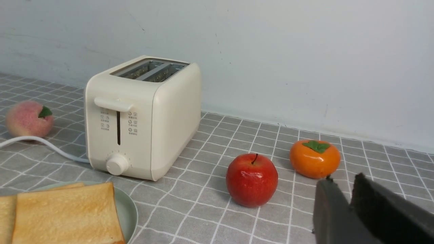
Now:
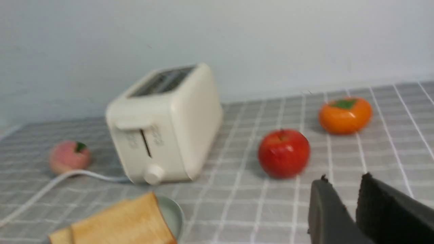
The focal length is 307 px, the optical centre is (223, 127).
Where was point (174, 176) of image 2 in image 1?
[137, 171]
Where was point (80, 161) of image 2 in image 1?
[41, 127]
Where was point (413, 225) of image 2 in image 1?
on the gripper
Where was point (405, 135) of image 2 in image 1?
hidden
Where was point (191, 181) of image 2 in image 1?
[153, 182]
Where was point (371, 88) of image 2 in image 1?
[340, 139]
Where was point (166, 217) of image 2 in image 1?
[118, 211]
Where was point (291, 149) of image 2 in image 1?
[261, 177]
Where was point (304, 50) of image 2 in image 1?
[293, 85]
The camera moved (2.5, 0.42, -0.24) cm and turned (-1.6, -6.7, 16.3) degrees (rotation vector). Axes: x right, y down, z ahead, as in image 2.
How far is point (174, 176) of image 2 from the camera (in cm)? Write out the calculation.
Same point in image 1: (137, 171)
Lens distortion: small
Corrected for the turn = (137, 171) rotated by (1.6, 6.7, -16.3) degrees = (189, 178)
Shift in x = 189 - 174 = 15 px
Pixels from centre = 189 - 223 = -34 px
Depth = (focal length * move right - pixels from centre * move ahead) / shift = (307 * 2.5 - (-34) * (-0.24)) / 15 = (767.5 - 8.16) / 15 = 759.34 / 15 = 50.6 cm
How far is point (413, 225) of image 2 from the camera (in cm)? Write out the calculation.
Same point in image 1: it moves with the camera, so can't triangulate
Depth by eye: about 8.2 cm
